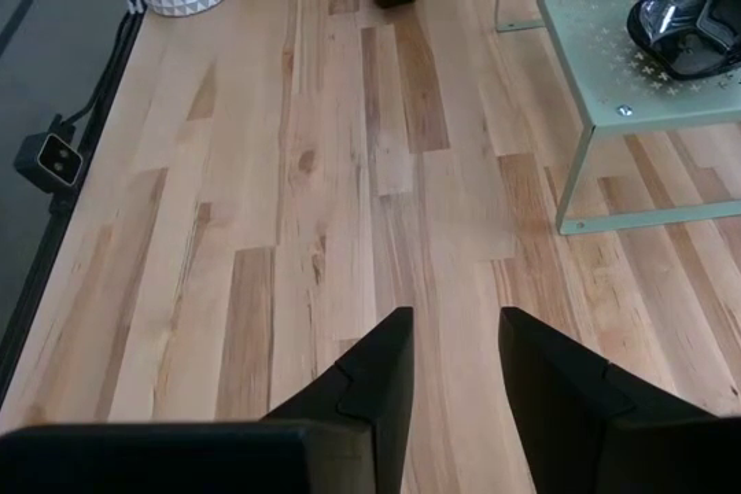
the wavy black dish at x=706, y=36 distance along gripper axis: 0.223 m
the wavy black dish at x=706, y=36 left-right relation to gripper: right
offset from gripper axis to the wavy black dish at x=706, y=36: right by 0.175 m; up by 0.083 m
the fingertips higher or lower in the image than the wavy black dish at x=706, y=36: lower
